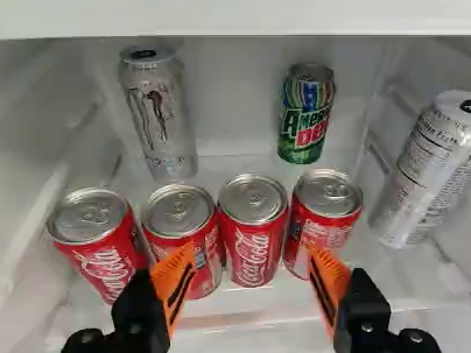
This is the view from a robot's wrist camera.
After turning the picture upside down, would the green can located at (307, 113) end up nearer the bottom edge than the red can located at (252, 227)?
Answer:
yes
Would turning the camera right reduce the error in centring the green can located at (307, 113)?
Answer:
yes
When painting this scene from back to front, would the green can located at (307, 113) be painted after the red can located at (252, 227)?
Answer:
no
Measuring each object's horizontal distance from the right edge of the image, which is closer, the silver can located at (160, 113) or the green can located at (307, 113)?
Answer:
the green can
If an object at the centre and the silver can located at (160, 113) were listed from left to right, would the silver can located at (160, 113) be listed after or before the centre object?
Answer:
before
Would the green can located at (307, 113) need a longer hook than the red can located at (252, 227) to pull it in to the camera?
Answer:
yes
